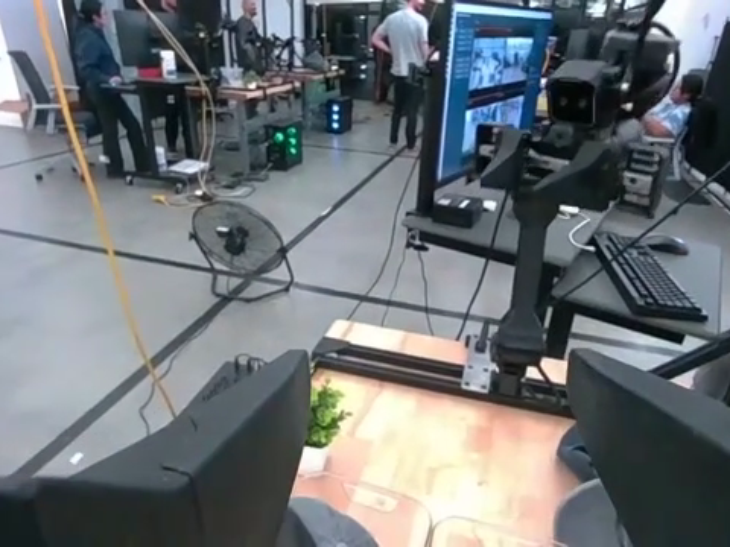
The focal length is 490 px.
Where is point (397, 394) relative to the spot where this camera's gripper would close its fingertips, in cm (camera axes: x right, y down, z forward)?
(4.6, 20.3, 79.5)

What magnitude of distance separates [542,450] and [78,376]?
7.200ft

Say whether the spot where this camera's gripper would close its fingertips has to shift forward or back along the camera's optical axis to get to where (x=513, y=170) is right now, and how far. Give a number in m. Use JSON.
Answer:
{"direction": "forward", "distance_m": 0.337}

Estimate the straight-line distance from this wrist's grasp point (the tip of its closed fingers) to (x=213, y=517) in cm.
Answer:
5.8

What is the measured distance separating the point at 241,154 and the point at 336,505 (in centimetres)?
475.7

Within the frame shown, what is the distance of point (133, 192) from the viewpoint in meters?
4.61

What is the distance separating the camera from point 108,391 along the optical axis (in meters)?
2.19

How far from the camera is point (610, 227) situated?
1479mm

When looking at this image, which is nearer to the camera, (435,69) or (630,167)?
(630,167)

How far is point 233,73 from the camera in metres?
4.91

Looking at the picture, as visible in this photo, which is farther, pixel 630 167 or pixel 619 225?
pixel 619 225

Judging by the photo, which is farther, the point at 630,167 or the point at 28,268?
the point at 28,268

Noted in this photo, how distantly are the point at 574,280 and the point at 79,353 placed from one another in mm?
2310

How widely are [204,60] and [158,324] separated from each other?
9.683 ft

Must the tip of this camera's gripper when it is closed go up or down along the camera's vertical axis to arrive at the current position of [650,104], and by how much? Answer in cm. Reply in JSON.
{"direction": "up", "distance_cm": 18.3}

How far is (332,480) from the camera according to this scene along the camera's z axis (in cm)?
73.0

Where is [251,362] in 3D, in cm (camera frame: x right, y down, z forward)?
(-32.0, 25.3, 141.4)

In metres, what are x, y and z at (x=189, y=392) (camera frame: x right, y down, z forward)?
(-0.775, 0.529, 2.205)

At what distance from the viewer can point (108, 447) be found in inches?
75.04

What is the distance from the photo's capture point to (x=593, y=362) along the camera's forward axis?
0.304 ft

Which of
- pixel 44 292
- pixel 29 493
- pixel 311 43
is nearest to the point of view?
pixel 29 493

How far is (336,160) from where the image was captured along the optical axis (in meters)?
5.80

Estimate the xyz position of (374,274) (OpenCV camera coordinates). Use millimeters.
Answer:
(70, 5, 3286)

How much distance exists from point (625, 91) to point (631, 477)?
1.461ft

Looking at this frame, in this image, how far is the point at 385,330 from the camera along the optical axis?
108.4 centimetres

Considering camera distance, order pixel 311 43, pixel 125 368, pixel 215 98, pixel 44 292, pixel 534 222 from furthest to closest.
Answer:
pixel 311 43 > pixel 215 98 > pixel 44 292 > pixel 125 368 > pixel 534 222

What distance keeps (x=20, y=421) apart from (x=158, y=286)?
3.816 ft
